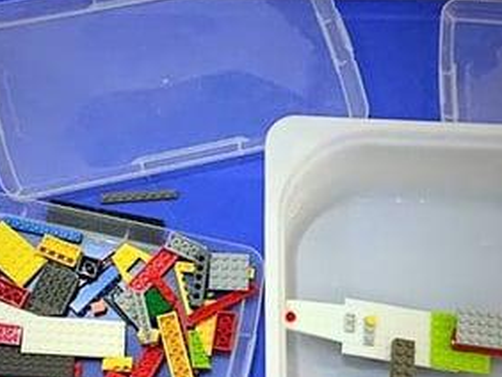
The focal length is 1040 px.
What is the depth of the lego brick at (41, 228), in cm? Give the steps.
Endpoints: (2, 221), (83, 237)
Physical span ≈ 7.7 cm
Span in pixels = √((83 − 2)² + (237 − 221)²) = 83 px
Distance from the camera = focal length × physical span ÷ span in pixels = 1040 × 7.7 ÷ 83 = 96.5 cm
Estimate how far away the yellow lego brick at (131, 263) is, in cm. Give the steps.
Endpoints: (145, 251), (122, 279)
Physical span ≈ 3.4 cm
Span in pixels = √((145 − 122)² + (279 − 251)²) = 36 px
Distance from the camera = focal length × physical span ÷ span in pixels = 1040 × 3.4 ÷ 36 = 98.2 cm
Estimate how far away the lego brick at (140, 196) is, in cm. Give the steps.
Endpoints: (100, 198), (180, 193)
Physical span ≈ 7.6 cm
Span in pixels = √((180 − 100)² + (198 − 193)²) = 80 px
Distance from the camera = focal length × physical span ÷ span in pixels = 1040 × 7.6 ÷ 80 = 98.8 cm
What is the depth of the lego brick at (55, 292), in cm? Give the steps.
Endpoints: (62, 265), (43, 316)
Physical span ≈ 5.0 cm
Span in pixels = √((62 − 43)² + (316 − 265)²) = 54 px
Distance from the camera = focal length × physical span ÷ span in pixels = 1040 × 5.0 ÷ 54 = 96.3 cm
